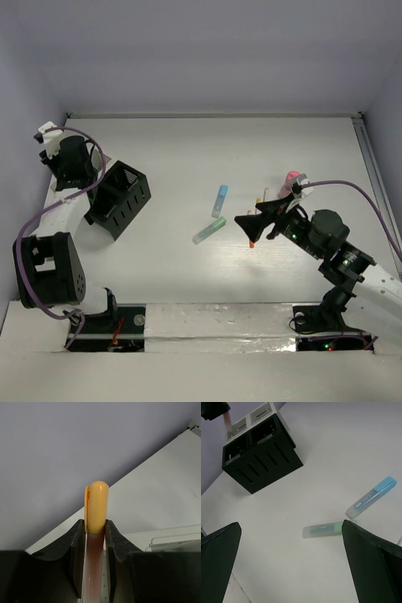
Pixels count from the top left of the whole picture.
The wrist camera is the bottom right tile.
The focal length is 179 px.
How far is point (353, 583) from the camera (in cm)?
30.4
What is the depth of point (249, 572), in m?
0.41
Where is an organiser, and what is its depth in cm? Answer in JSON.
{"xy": [262, 458], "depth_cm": 46.3}
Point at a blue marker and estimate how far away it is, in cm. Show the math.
Position in the image: (371, 497)
Endpoints: (347, 516), (393, 479)
Size in pixels = √((393 − 347)² + (516 − 479)²) = 59 px
Physical size ≈ 11.7 cm
Depth = focal length × physical size / size in pixels = 179 × 11.7 / 59 = 35.5 cm
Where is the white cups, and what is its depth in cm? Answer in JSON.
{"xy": [259, 413], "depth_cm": 56.7}
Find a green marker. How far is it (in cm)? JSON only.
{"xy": [327, 530], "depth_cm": 36.4}
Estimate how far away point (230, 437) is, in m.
0.56
